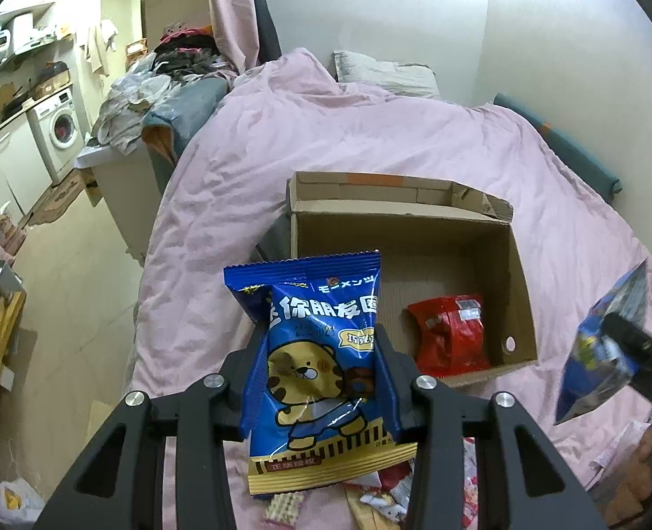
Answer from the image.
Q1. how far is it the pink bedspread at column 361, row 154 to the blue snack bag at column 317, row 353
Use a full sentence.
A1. The pink bedspread at column 361, row 154 and the blue snack bag at column 317, row 353 are 25.8 inches apart.

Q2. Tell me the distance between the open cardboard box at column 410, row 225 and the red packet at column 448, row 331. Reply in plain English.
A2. Straight-line distance, the open cardboard box at column 410, row 225 to the red packet at column 448, row 331: 5.3 inches.

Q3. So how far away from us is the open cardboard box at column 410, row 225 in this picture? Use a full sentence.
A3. Judging by eye, the open cardboard box at column 410, row 225 is 11.8 inches from the camera.

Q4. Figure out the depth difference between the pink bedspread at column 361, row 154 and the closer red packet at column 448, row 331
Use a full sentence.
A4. Compared with the red packet at column 448, row 331, the pink bedspread at column 361, row 154 is farther from the lens by 14.5 inches.

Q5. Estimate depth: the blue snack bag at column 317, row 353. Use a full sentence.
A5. The depth at the blue snack bag at column 317, row 353 is 3.9 inches.

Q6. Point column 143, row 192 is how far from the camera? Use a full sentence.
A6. Along the camera's viewing axis, point column 143, row 192 is 25.8 inches out.

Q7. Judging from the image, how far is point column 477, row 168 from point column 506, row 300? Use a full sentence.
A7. A string stretched from point column 477, row 168 to point column 506, row 300 would measure 20.4 inches.

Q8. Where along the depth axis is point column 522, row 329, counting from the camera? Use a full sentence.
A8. Point column 522, row 329 appears at a camera distance of 10.5 inches.

